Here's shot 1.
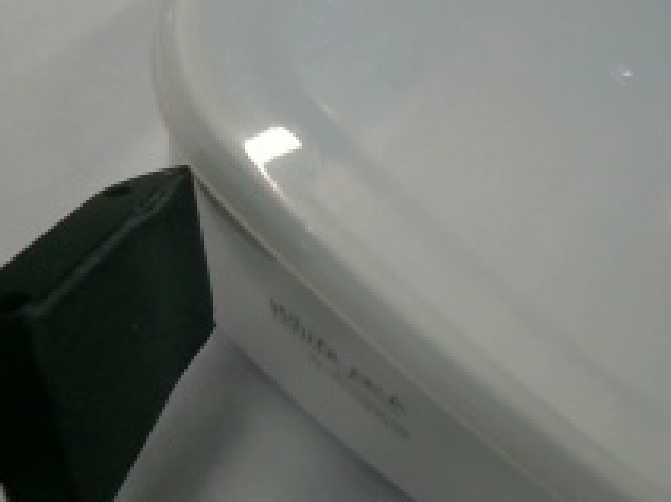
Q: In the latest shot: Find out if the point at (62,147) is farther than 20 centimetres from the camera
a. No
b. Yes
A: a
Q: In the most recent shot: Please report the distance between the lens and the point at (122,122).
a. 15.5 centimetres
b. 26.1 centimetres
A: a
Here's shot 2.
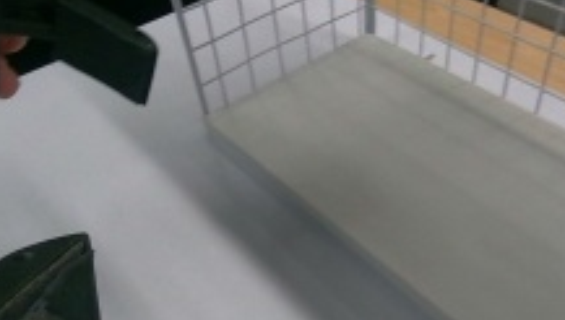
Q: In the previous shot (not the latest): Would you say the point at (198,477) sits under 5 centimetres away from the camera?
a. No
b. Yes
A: a
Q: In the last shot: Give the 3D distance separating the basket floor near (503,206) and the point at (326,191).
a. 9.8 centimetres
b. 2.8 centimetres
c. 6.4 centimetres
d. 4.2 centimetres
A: a
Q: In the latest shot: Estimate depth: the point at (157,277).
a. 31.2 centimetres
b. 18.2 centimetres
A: a
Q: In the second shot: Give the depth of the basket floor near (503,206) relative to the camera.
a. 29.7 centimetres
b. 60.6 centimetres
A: a
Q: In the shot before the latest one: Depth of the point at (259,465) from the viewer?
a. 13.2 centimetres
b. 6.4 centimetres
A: a
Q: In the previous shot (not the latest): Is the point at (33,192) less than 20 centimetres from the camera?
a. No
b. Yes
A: b
